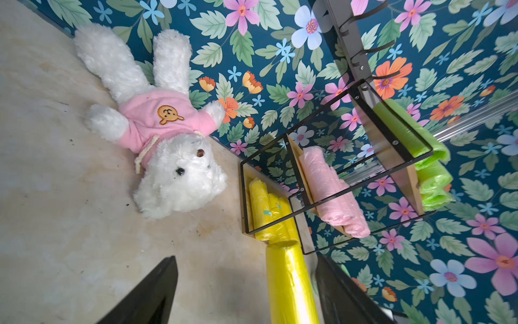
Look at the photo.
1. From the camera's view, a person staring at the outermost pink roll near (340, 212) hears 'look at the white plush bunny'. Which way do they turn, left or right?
left
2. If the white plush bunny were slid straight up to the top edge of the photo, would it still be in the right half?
no
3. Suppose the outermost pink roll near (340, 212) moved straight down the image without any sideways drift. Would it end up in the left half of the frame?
no
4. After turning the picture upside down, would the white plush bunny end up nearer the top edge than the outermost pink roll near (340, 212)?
no
